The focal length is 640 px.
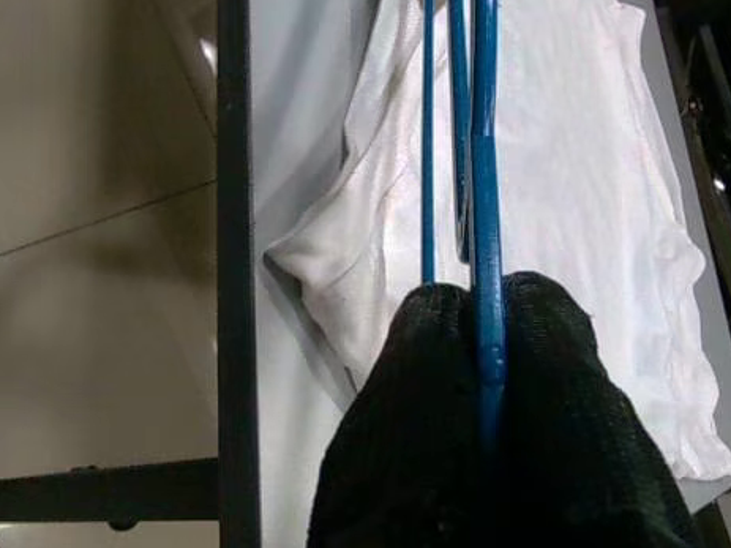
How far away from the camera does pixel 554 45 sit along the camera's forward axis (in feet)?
1.514

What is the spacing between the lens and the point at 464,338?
0.077 m

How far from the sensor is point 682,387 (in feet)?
1.700

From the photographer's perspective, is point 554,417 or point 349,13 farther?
point 349,13

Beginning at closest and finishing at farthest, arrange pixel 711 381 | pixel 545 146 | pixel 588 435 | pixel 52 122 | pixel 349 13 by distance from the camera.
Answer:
pixel 588 435 < pixel 349 13 < pixel 545 146 < pixel 711 381 < pixel 52 122

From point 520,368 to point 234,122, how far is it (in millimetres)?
186

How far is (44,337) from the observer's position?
848mm

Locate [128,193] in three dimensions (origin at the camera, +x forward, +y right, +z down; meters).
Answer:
(0.950, -0.344, -0.118)

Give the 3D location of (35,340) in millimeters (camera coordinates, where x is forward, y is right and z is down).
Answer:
(841, -415, 83)

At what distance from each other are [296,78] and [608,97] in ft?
1.304

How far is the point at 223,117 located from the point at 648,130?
1.674 feet

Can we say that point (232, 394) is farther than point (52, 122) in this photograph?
No

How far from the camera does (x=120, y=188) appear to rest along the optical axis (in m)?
0.942

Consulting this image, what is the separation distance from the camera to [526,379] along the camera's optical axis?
7.0cm

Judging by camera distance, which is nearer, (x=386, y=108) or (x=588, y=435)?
(x=588, y=435)

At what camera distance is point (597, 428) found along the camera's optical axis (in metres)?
0.062

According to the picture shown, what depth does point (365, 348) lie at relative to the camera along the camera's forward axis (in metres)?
0.226

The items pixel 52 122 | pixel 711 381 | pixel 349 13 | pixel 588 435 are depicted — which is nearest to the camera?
pixel 588 435

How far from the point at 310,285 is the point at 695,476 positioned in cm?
40.5

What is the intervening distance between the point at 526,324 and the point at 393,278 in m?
0.171

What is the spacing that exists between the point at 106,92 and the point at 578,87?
735 mm

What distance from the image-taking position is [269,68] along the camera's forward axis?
23.3cm

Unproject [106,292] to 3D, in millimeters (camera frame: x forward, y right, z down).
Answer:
(901, -353, 25)
